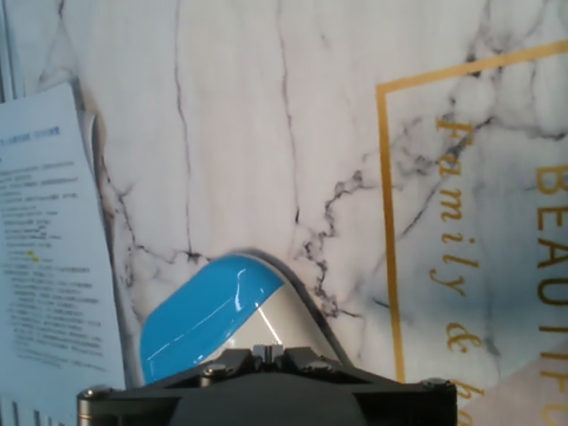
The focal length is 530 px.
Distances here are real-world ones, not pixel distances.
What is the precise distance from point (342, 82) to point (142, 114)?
164 millimetres

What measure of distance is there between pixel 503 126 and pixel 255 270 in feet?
0.541

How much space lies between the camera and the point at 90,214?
1.436ft

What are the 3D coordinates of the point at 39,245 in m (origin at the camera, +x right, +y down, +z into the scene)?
(-0.223, 0.030, 0.487)

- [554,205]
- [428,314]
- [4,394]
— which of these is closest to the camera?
[554,205]

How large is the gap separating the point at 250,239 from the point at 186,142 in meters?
0.083

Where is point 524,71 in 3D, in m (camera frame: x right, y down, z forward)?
(0.111, -0.066, 0.250)

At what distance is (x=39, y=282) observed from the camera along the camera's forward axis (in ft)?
1.628

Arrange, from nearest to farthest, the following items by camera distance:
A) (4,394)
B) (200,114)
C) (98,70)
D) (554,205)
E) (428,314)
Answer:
(554,205) < (428,314) < (200,114) < (98,70) < (4,394)

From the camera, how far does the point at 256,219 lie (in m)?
0.351

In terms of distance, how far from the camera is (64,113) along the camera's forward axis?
432 millimetres

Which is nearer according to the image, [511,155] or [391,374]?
[511,155]

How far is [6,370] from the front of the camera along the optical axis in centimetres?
55.3

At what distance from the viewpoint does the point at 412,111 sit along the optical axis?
0.925 ft

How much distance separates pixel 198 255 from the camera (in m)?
0.385

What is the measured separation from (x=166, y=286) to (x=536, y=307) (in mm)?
257

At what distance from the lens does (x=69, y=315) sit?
47.8 cm

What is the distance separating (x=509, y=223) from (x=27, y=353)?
46.6 cm

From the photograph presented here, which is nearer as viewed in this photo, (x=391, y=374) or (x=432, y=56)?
(x=432, y=56)

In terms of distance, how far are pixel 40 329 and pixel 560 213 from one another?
1.486 feet

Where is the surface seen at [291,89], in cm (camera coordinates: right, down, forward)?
(0.5, -7.4, 31.9)

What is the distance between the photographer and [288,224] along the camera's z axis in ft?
1.109

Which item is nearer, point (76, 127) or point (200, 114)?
point (200, 114)
